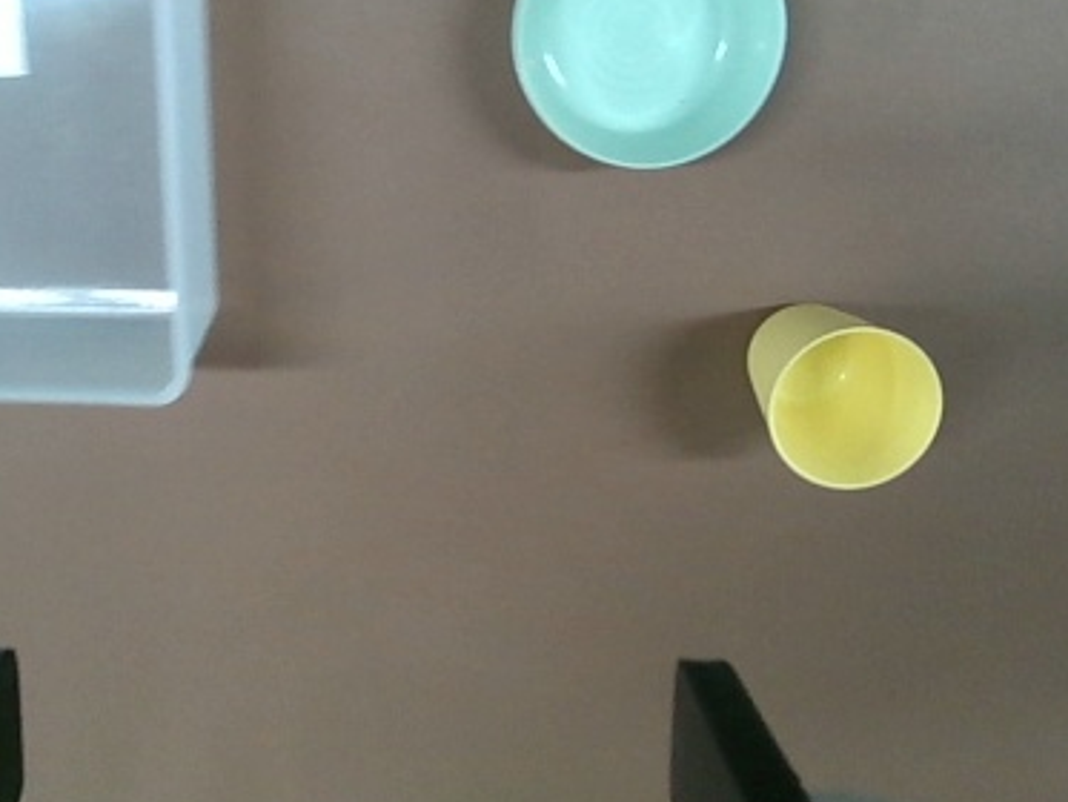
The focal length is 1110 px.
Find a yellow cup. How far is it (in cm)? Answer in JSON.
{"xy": [846, 402], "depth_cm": 54.9}
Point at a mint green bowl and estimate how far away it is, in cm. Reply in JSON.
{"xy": [645, 30], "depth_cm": 53.5}
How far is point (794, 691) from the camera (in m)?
0.619
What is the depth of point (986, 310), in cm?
56.2
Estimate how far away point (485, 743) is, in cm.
63.6
